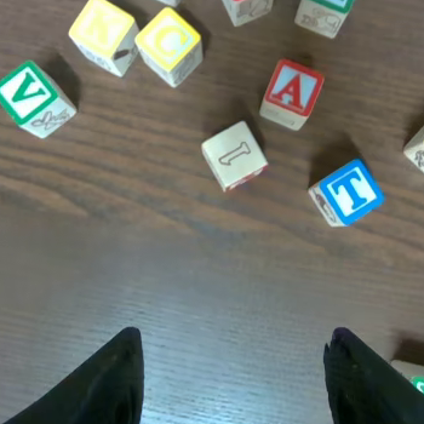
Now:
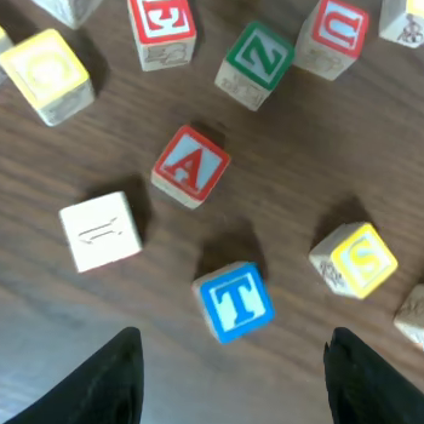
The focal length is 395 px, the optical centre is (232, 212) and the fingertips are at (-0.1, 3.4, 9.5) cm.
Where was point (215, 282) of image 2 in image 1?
[330, 179]
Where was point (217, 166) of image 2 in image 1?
[314, 86]
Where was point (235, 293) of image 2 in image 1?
[348, 185]
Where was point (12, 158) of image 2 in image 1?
[152, 118]
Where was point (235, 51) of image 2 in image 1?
out of view
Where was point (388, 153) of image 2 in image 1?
out of view
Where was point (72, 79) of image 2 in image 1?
[189, 42]
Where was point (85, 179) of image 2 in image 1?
[208, 124]
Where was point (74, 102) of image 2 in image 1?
[191, 62]
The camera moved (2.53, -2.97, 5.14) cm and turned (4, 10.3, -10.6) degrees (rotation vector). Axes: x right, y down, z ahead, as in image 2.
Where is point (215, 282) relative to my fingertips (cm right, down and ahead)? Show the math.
Match in image 1: (330, 179)
Lens distortion: small
Corrected for the turn = (330, 179) rotated by (-4, -10.3, 10.6) degrees = (259, 219)
Shift in y = 219 - 282 = -63 px
Pixels from centre = 219 - 212 = 7 px
Depth = (focal length * move down - pixels from centre * move ahead) / shift = (395 * (-2.97) - 7 * 5.14) / (-63) = (-1173.15 - 35.98) / (-63) = -1209.13 / (-63) = 19.2 cm
Right of the camera = (x - centre x) * depth / focal length = (215 - 232) * 19.2 / 395 = -0.8 cm
Down from the camera = (y - centre y) * depth / focal length = (282 - 212) * 19.2 / 395 = 3.4 cm
From the fingertips = (right, down, depth) - fingertips = (-0.8, 3.4, 19.2) - (-0.1, 3.4, 9.5) = (-0.7, 0.0, 9.7) cm
Would the fingertips close on that exact spot? no
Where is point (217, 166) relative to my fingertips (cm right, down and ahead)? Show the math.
Match in image 1: (314, 86)
Lens distortion: small
Corrected for the turn = (314, 86) rotated by (-4, -10.3, 10.6) degrees = (260, 128)
Shift in x = 260 - 217 = 43 px
Pixels from centre = 260 - 232 = 28 px
Depth = (focal length * move right - pixels from centre * move ahead) / shift = (395 * 2.53 - 28 * 5.14) / 43 = (999.35 - 143.92) / 43 = 855.43 / 43 = 19.9 cm
Right of the camera = (x - centre x) * depth / focal length = (217 - 232) * 19.9 / 395 = -0.8 cm
Down from the camera = (y - centre y) * depth / focal length = (166 - 212) * 19.9 / 395 = -2.3 cm
From the fingertips = (right, down, depth) - fingertips = (-0.8, -2.3, 19.9) - (-0.1, 3.4, 9.5) = (-0.7, -5.7, 10.4) cm
Would the fingertips close on that exact spot? no
